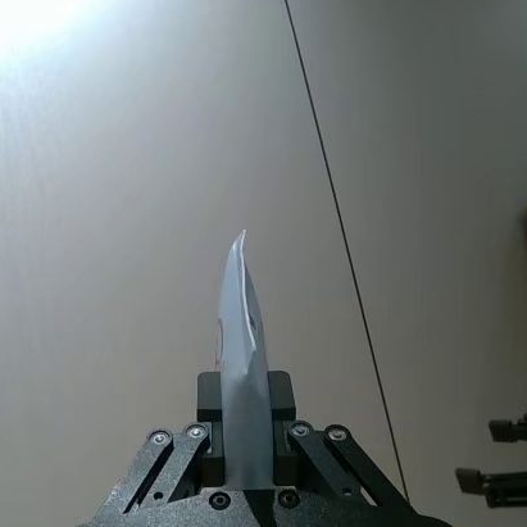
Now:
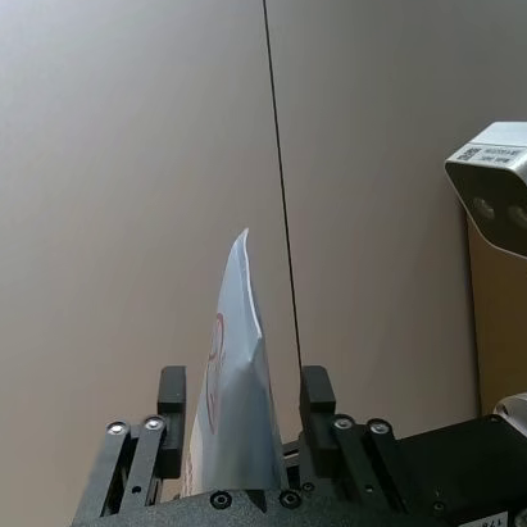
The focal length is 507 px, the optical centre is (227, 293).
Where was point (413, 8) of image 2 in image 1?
[452, 85]
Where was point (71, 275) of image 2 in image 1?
[169, 386]
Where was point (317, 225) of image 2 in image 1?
[391, 304]
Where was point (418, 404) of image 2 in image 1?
hidden
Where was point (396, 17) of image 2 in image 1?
[437, 96]
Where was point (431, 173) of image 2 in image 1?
[497, 235]
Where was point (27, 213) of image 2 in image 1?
[127, 335]
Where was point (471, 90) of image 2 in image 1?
[523, 148]
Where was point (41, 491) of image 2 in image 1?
out of view
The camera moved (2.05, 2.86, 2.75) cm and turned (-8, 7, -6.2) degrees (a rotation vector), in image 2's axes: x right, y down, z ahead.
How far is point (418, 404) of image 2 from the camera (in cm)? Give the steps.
Match in image 1: hidden, so can't triangulate
Depth by eye ≈ 80.8 cm
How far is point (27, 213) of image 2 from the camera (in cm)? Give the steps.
Match in image 1: (127, 335)
Lens distortion: small
Corrected for the turn = (127, 335) rotated by (8, -7, 6.2) degrees = (61, 249)
Parallax in y = 249 - 213 = 36 px
Pixels from centre = 249 - 293 = -44 px
Depth = (focal length × move down - pixels from centre × move ahead) / parallax = (507 × 2.86 - (-44) × 2.75) / 36 = (1450.02 - (-121)) / 36 = 1571.02 / 36 = 43.6 cm
